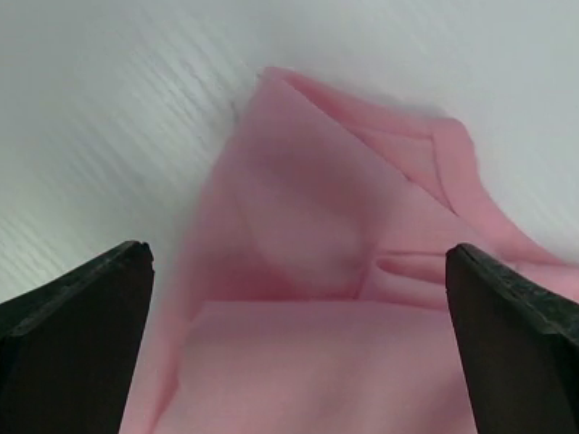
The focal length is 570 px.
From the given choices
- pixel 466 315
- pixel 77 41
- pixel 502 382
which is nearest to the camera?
pixel 502 382

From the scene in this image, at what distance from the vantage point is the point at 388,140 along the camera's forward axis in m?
0.186

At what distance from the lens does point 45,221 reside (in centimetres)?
19.0

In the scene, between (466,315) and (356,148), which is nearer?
(466,315)

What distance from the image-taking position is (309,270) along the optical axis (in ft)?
0.626

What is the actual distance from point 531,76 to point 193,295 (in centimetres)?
13.8

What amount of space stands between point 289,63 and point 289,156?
31 millimetres

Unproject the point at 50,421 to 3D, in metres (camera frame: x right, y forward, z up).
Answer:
(-0.040, 0.100, -0.035)

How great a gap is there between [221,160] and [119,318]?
2.80 inches

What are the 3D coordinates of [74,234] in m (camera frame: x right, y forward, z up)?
(-0.071, 0.191, -0.006)

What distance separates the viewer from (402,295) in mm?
192

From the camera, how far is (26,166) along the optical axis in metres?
0.187

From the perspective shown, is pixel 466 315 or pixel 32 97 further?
pixel 32 97

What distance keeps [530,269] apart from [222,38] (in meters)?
0.131

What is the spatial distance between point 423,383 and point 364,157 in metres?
0.078

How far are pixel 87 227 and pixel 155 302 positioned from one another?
0.034 m

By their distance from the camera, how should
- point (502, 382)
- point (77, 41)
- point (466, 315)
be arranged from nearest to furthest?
point (502, 382) → point (466, 315) → point (77, 41)

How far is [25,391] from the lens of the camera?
0.091 m

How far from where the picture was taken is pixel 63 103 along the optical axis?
0.185m

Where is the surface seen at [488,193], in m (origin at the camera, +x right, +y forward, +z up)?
(0.070, 0.195, 0.008)

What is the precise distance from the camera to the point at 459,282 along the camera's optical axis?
5.41 inches

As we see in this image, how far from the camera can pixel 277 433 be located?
0.653 feet

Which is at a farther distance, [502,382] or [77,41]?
[77,41]
